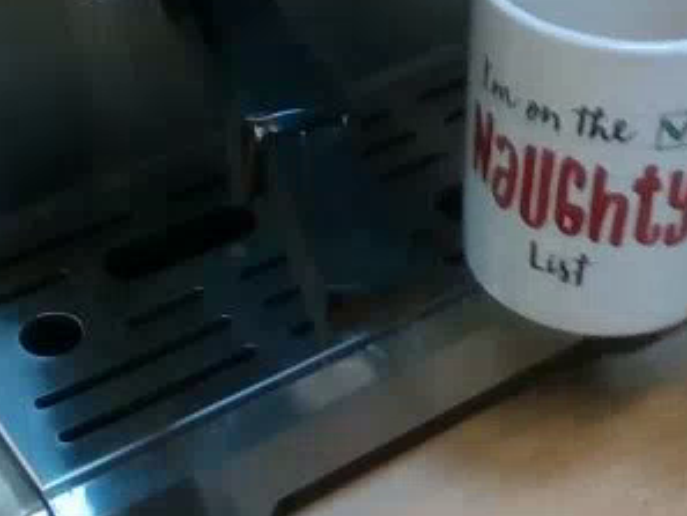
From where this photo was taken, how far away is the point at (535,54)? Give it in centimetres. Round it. 34 cm.
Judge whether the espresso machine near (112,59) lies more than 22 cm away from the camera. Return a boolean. True
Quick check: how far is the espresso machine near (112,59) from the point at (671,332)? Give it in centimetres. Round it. 23 cm.
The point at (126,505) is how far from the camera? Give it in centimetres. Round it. 39 cm.
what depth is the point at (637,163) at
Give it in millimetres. 346 mm.
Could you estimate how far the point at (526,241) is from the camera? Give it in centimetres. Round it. 38 cm.
